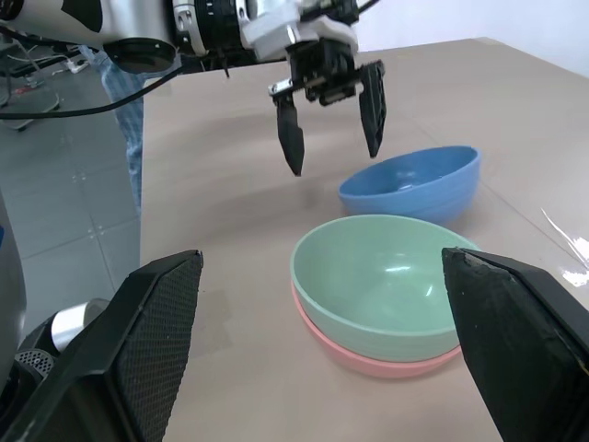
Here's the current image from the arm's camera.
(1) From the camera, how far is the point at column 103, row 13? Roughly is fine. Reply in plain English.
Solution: It's 29 centimeters away.
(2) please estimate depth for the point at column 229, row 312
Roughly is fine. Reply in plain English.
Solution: Close to 31 centimeters.
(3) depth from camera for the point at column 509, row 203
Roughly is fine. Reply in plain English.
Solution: It's roughly 40 centimeters from the lens.
